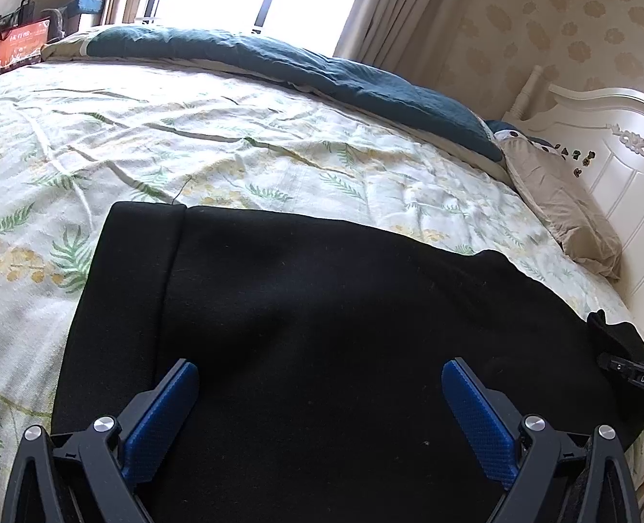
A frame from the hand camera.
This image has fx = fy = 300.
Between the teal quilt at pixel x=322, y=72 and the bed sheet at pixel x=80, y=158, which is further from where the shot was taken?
the teal quilt
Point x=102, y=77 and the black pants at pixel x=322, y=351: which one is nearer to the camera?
the black pants at pixel x=322, y=351
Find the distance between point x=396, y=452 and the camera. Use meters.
about 0.102 meters
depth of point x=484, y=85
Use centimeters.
about 127.3 centimeters
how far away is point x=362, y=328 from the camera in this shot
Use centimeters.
about 13.7 centimeters
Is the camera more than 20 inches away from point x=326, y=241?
nope
